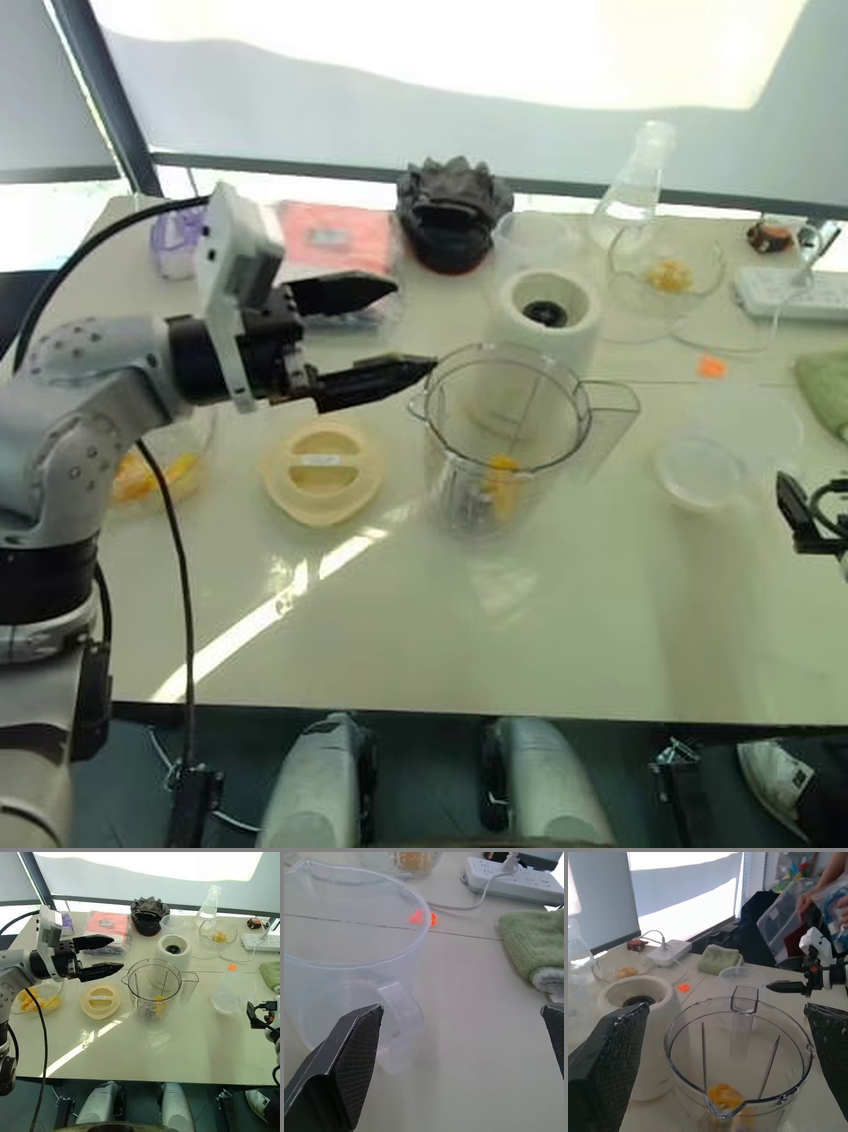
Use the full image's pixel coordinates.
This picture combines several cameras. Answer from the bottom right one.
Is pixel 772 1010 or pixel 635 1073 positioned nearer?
pixel 635 1073

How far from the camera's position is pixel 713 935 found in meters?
1.22

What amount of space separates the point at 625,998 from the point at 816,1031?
30.2 centimetres

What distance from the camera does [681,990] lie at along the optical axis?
616mm

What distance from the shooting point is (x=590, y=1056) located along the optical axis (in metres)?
0.06

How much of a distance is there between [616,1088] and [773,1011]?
20.5cm

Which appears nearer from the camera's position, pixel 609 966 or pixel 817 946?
pixel 817 946

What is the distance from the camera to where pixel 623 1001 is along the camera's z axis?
0.34 metres

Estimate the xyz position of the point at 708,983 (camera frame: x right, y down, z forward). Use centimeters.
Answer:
(-0.1, -2.5, 66.4)

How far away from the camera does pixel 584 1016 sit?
446 mm

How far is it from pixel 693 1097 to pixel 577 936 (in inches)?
23.23

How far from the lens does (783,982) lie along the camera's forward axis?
0.45m

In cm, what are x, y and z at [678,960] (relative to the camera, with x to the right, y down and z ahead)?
(-10.3, -10.7, 78.5)

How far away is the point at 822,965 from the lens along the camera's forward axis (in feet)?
1.29

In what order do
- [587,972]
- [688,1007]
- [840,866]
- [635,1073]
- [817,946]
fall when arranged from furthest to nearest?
[840,866] → [587,972] → [817,946] → [688,1007] → [635,1073]

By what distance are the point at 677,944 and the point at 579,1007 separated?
1.565 feet

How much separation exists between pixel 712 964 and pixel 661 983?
0.39 metres

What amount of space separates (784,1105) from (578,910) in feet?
3.14

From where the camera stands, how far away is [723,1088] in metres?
0.30

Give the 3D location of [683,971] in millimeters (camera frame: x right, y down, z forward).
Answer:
(-78, -66, 723)

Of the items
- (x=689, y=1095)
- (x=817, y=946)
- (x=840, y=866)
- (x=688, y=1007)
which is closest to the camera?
(x=689, y=1095)

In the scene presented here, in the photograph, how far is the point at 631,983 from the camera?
354mm

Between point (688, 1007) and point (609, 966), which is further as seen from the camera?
point (609, 966)
